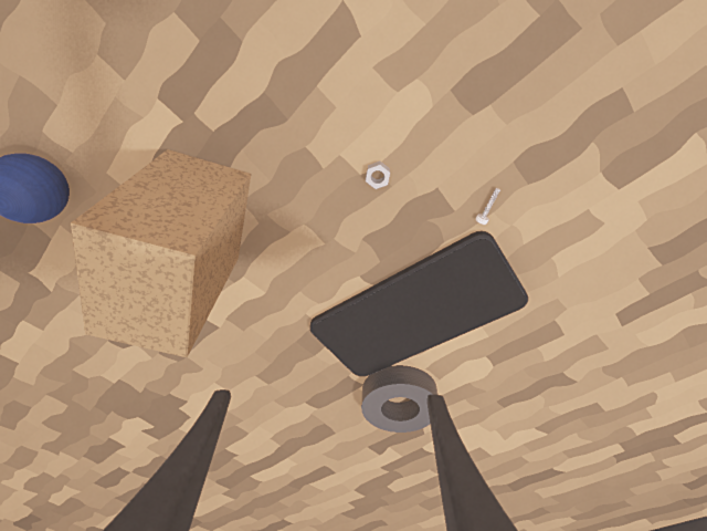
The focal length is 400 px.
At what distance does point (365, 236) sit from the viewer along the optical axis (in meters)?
0.26

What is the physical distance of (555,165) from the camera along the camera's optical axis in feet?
0.75

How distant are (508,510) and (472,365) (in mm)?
251

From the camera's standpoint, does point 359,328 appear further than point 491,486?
No

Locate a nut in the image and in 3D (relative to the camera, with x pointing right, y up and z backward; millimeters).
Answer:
(378, 181), at (15, 49, -235)

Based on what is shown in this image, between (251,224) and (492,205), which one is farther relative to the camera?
(251,224)

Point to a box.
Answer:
(160, 251)

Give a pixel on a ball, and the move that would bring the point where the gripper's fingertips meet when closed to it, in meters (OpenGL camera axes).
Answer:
(31,188), offset (-0.165, 0.092, -0.063)

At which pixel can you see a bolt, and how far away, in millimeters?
(483,216), 243 millimeters

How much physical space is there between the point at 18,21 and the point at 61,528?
634mm

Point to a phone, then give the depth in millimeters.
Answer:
(422,305), 281 millimeters

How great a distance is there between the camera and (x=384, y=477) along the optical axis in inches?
16.89

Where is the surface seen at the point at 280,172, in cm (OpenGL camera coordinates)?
(-4.4, 5.6, -23.9)

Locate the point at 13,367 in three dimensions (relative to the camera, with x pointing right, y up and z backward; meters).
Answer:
(-0.302, -0.091, -0.356)

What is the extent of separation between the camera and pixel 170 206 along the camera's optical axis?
18.9cm

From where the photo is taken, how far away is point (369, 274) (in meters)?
0.28

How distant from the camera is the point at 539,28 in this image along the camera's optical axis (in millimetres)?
191

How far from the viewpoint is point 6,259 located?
28.7 cm

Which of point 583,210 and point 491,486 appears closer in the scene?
point 583,210

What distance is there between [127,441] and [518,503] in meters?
0.43

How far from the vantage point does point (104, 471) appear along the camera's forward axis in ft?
1.48

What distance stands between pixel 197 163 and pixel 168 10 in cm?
7.4
